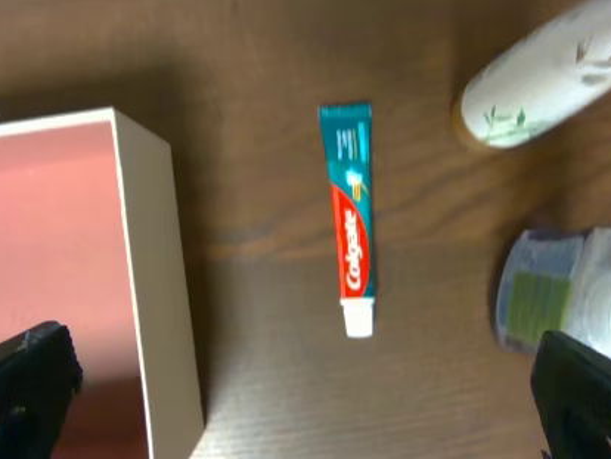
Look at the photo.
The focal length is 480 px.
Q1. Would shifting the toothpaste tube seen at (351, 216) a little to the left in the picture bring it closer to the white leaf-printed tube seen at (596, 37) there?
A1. no

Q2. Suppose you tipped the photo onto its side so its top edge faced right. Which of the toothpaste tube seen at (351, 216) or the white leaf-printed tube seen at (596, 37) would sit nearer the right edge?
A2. the white leaf-printed tube

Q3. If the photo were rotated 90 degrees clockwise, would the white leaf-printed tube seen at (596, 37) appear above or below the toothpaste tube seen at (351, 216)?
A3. below

